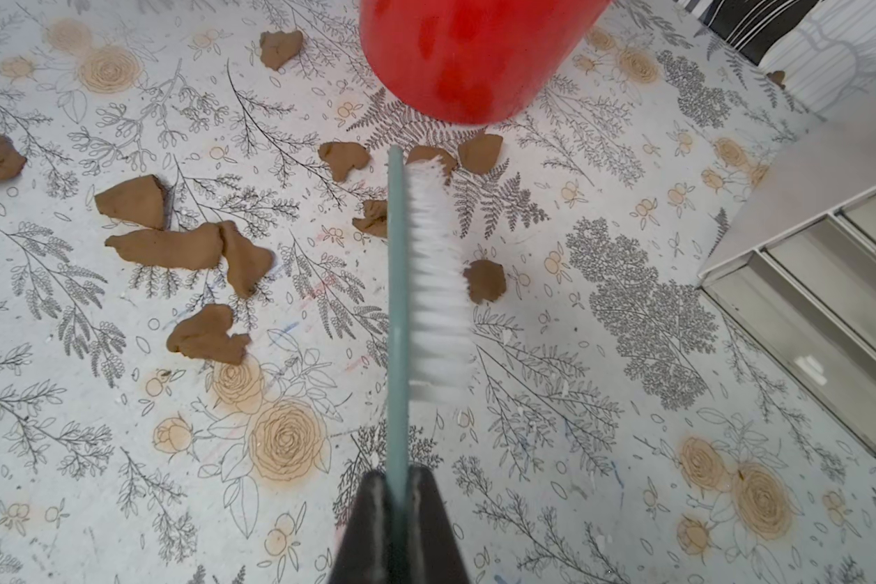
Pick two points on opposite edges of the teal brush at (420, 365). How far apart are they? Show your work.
True span ≈ 1.9 cm
Opposite edges: (389, 365), (469, 366)
Span in the image = sqrt((469 - 389)^2 + (366 - 365)^2) = 80 px
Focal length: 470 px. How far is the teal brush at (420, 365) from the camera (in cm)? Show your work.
Depth = focal length * true span / span in the image = 470 * 1.9 / 80 = 11.2 cm
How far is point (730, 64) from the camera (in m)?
0.46
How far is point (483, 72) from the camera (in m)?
0.30
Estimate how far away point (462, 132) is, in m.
0.36
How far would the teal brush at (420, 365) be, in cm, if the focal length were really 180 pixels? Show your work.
Depth = focal length * true span / span in the image = 180 * 1.9 / 80 = 4.3 cm
